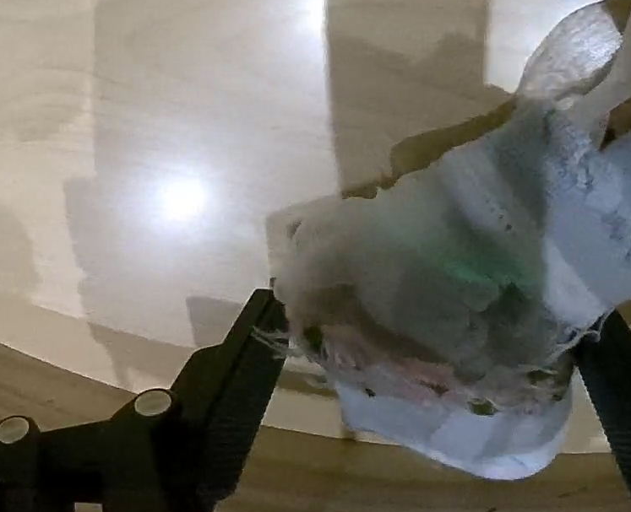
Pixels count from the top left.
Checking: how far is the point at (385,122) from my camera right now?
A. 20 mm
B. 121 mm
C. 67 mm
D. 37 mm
B. 121 mm
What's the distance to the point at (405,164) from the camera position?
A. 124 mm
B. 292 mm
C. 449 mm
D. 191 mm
A. 124 mm
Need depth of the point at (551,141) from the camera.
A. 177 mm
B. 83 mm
B. 83 mm
